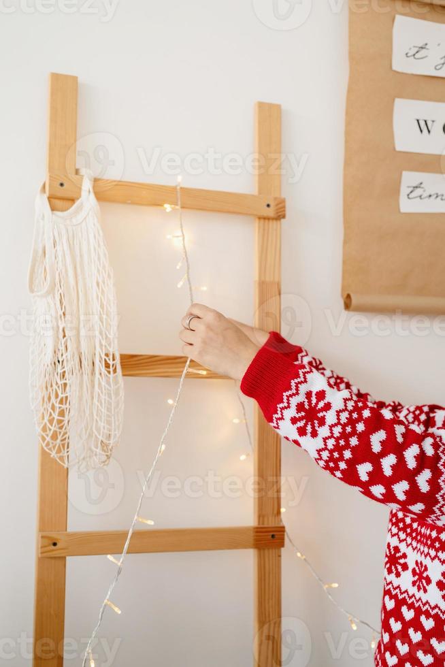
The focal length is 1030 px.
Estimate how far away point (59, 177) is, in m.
1.777
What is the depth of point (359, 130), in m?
2.018
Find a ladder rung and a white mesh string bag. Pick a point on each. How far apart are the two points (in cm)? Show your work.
Ladder rung: at (159, 540), depth: about 179.3 cm
White mesh string bag: at (73, 335), depth: about 173.3 cm
Offset in the image plane: about 38.3 cm
Depth offset = 179.3 - 173.3 = 6.0 cm
Distance = sqrt(offset in the image plane^2 + depth offset^2) = sqrt(38.3^2 + 6.0^2) = 38.8 cm
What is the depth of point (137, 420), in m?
1.875
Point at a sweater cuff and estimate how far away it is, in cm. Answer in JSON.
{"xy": [269, 376], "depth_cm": 150.5}
